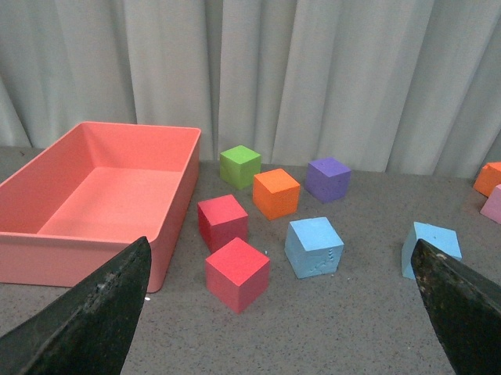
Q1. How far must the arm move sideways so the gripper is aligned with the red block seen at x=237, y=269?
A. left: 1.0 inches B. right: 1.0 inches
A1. A.

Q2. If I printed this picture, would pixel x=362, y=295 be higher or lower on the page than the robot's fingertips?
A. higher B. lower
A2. B.

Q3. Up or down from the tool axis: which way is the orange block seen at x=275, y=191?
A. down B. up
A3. A.

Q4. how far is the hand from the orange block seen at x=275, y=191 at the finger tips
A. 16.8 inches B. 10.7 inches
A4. A.

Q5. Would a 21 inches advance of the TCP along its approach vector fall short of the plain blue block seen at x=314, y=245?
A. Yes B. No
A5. B.

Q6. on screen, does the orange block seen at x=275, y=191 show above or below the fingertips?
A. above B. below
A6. A.

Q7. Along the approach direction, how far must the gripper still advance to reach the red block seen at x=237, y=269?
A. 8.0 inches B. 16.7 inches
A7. A.

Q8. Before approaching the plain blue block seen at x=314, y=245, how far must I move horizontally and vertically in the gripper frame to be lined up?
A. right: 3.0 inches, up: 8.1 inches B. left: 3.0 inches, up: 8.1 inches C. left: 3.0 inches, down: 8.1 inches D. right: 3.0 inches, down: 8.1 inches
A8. D.

